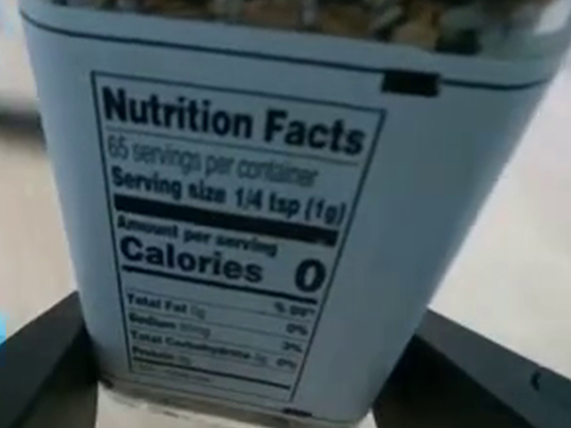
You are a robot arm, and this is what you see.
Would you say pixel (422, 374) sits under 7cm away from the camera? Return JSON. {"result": false}
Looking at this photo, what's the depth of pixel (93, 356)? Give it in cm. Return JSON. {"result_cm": 8.7}
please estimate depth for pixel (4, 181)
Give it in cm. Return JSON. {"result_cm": 20.1}
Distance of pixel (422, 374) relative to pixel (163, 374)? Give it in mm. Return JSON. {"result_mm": 35}
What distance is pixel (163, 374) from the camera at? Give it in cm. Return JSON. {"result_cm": 8.9}
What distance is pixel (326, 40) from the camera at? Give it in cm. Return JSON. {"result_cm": 5.1}
